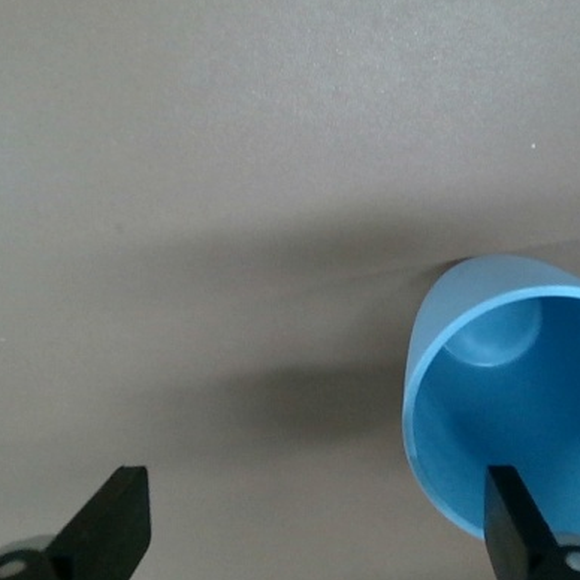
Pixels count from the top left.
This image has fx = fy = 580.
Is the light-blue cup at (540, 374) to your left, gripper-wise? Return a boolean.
false
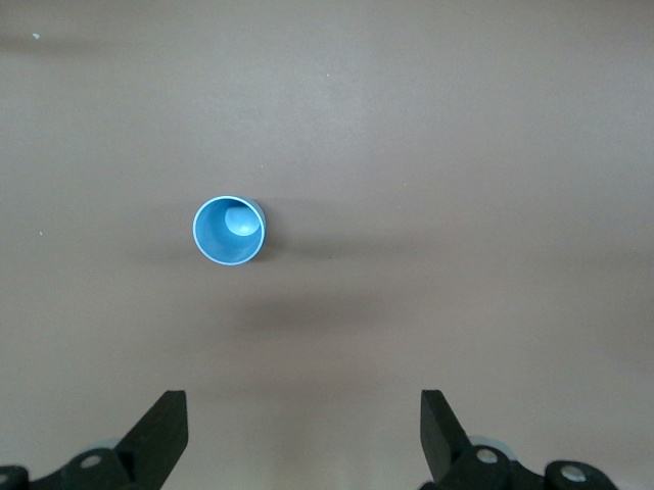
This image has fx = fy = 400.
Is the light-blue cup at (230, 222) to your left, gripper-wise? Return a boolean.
true
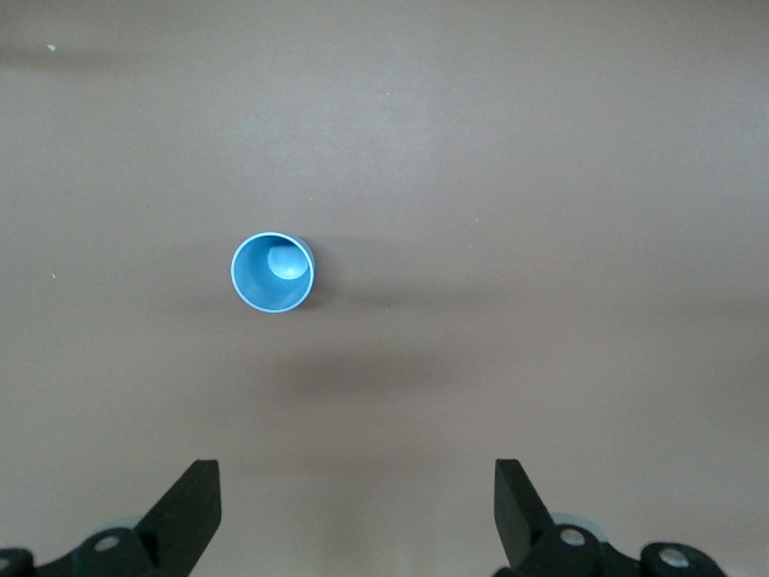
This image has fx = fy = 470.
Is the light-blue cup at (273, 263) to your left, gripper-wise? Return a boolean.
true
